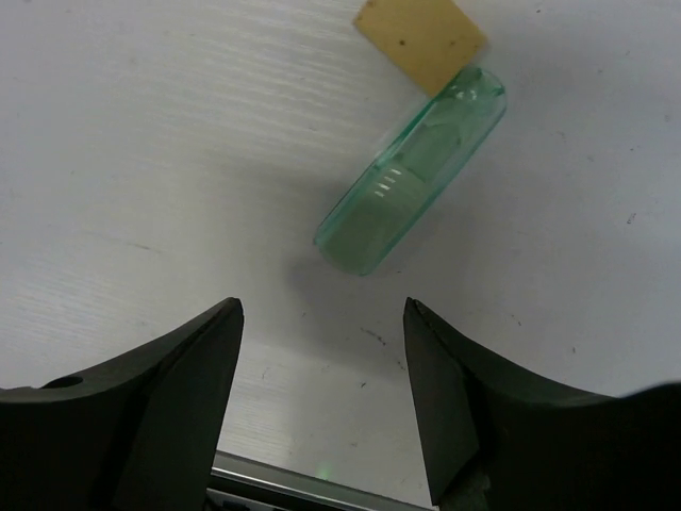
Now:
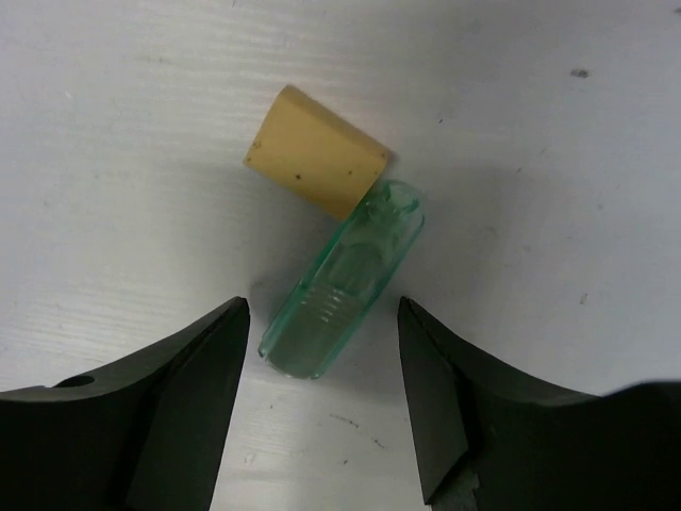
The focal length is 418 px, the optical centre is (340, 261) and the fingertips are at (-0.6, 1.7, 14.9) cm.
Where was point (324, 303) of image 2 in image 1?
[393, 187]
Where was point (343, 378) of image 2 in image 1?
[383, 286]
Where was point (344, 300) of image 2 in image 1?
[413, 185]
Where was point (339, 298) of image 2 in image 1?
[409, 182]
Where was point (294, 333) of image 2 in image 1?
[356, 219]
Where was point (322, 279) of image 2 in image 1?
[397, 161]
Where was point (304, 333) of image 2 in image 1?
[367, 219]
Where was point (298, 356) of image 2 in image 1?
[353, 245]
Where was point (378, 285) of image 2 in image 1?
[449, 173]
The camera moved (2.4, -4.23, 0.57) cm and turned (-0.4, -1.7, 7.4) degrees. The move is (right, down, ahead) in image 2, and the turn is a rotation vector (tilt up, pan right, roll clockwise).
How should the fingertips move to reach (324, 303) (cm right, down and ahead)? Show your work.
Same point in image 1: (393, 187)
Lens distortion: small
Without the rotation = (393, 187) rotated by (0.4, 1.7, -7.4) degrees = (395, 177)
Disparity in y = 177 - 303 = -126 px
Pixels from centre = 177 - 261 = -84 px
Depth = (focal length * move down - pixels from centre * move ahead) / disparity = (418 * (-4.23) - (-84) * 0.57) / (-126) = (-1768.14 - (-47.88)) / (-126) = -1720.26 / (-126) = 13.7 cm
Right of the camera = (x - centre x) * depth / focal length = (324 - 340) * 13.7 / 418 = -0.5 cm
Down from the camera = (y - centre y) * depth / focal length = (303 - 261) * 13.7 / 418 = 1.4 cm
Offset = (right, down, depth) - fingertips = (-0.5, 1.4, 13.7) - (-0.6, 1.7, 14.9) = (0.1, -0.3, -1.2) cm
Between the fingers? maybe
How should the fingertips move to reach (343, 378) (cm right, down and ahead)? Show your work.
Same point in image 1: (383, 286)
Lens distortion: small
Without the rotation = (383, 286) rotated by (0.4, 1.7, -7.4) degrees = (398, 277)
Disparity in y = 277 - 378 = -101 px
Pixels from centre = 277 - 261 = 16 px
Depth = (focal length * move down - pixels from centre * move ahead) / disparity = (418 * (-4.23) - 16 * 0.57) / (-101) = (-1768.14 - 9.12) / (-101) = -1777.26 / (-101) = 17.6 cm
Right of the camera = (x - centre x) * depth / focal length = (343 - 340) * 17.6 / 418 = 0.1 cm
Down from the camera = (y - centre y) * depth / focal length = (378 - 261) * 17.6 / 418 = 4.9 cm
Offset = (right, down, depth) - fingertips = (0.1, 4.9, 17.6) - (-0.6, 1.7, 14.9) = (0.7, 3.2, 2.7) cm
Between the fingers? no
